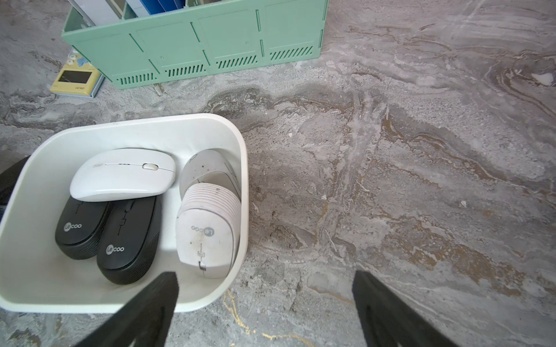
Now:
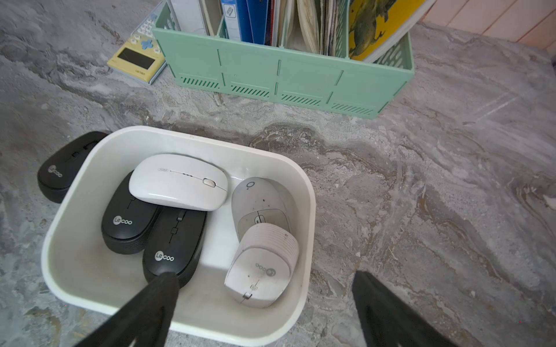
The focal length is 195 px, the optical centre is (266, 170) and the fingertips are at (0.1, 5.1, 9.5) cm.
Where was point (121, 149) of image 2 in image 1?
[60, 157]
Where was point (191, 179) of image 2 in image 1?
[129, 167]
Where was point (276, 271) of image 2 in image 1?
[214, 229]
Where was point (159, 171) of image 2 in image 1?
[94, 168]
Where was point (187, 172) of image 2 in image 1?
[124, 162]
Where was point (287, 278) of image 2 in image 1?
[229, 234]
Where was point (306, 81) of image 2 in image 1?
[230, 38]
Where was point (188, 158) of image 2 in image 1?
[127, 150]
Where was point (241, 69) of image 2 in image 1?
[163, 48]
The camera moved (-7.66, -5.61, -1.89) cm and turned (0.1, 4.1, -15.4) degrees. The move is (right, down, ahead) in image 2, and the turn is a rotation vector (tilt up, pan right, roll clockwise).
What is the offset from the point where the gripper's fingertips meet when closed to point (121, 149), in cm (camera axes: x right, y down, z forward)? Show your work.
Same point in image 1: (60, 157)
Lens distortion: small
With the camera's turn undone = (60, 157) rotated by (-0.1, -4.1, 15.4) degrees = (40, 96)
Shift in x = 40 - 121 = -81 px
Pixels from centre = 40 - 266 = -226 px
Depth = (focal length · move right - pixels from centre · move ahead) / shift = (195 · (-7.66) - (-226) · (-1.89)) / (-81) = (-1493.7 - 427.14) / (-81) = -1920.84 / (-81) = 23.7 cm
Right of the camera ≈ -17.6 cm
Down from the camera ≈ -2.4 cm
Offset = (right, down, depth) - fingertips = (-17.6, -2.4, 23.7) - (0.1, 5.1, 9.5) = (-17.7, -7.5, 14.2) cm
Would closing now pinch that exact spot? no
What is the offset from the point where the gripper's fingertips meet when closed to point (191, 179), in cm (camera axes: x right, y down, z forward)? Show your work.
Same point in image 1: (129, 167)
Lens distortion: small
With the camera's turn undone = (129, 167) rotated by (-0.1, -4.1, 15.4) degrees = (113, 127)
Shift in x = 113 - 191 = -78 px
Pixels from centre = 113 - 266 = -153 px
Depth = (focal length · move right - pixels from centre · move ahead) / shift = (195 · (-7.66) - (-153) · (-1.89)) / (-78) = (-1493.7 - 289.17) / (-78) = -1782.87 / (-78) = 22.9 cm
Right of the camera ≈ -8.8 cm
Down from the camera ≈ 0.9 cm
Offset = (right, down, depth) - fingertips = (-8.8, 0.9, 22.9) - (0.1, 5.1, 9.5) = (-8.9, -4.2, 13.4) cm
Would closing now pinch that exact spot? no
